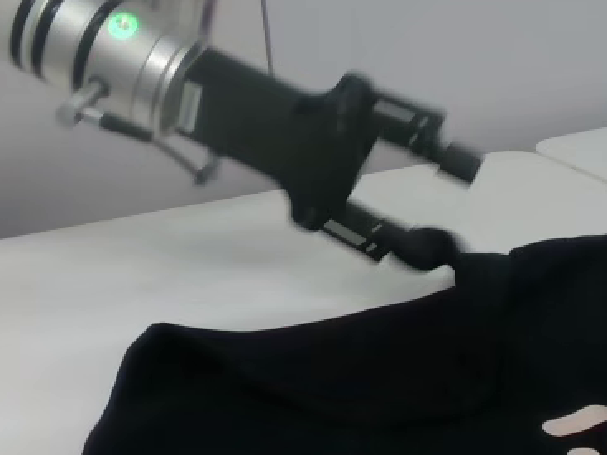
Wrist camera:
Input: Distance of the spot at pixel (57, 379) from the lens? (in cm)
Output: 53.1 centimeters.
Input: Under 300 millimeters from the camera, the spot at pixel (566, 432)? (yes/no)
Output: No.
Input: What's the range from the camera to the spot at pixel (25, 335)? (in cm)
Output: 58.7 centimeters.
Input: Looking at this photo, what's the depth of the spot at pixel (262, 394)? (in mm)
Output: 485 millimeters.
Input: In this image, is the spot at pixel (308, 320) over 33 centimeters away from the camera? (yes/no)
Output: Yes.
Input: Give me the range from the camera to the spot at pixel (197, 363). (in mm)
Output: 508 millimeters.
